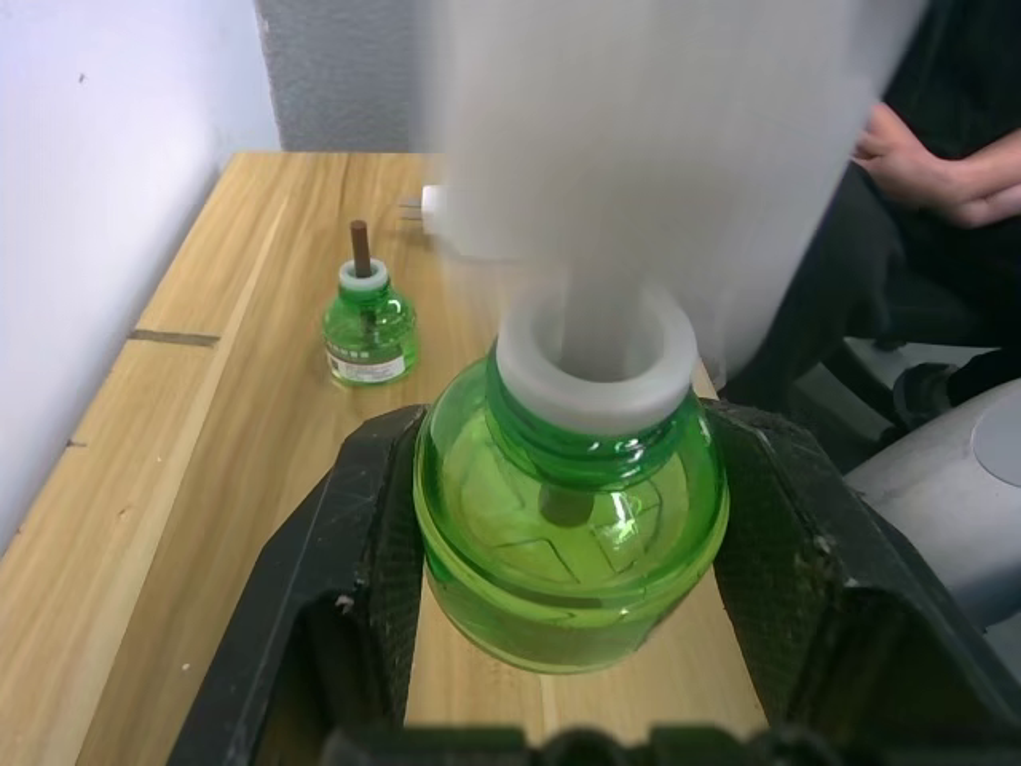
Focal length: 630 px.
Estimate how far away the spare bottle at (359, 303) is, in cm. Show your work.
Physical size ≈ 3.4 cm
Opposite edges: (329, 307), (405, 298)
Size in the image = √((405 − 329)² + (307 − 298)²) = 77 px
Distance from the camera = focal length × physical size / size in the image = 630 × 3.4 / 77 = 27.8 cm
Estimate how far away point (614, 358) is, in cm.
7.2
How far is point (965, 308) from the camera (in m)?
0.79
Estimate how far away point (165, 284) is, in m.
0.34
